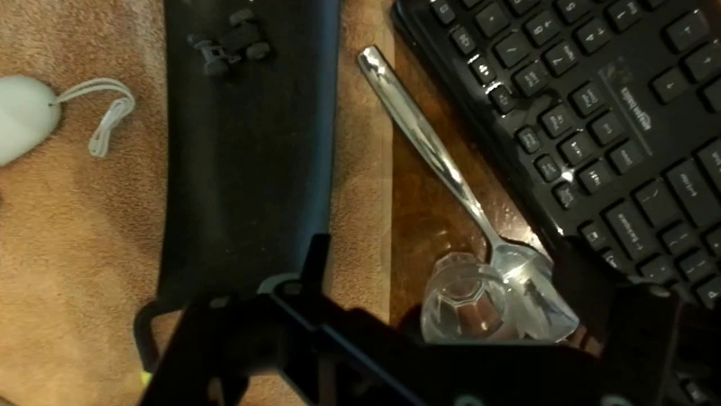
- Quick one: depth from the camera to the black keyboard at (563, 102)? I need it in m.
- 0.222 metres
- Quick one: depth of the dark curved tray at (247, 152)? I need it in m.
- 0.247 metres
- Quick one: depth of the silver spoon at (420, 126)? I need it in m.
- 0.243 metres
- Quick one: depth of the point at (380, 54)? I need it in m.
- 0.242 metres
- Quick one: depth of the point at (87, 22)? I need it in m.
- 0.256 metres
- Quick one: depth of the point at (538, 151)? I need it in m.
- 0.227 metres
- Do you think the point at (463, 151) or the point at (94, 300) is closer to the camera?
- The point at (463, 151)
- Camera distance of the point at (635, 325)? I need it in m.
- 0.092 metres
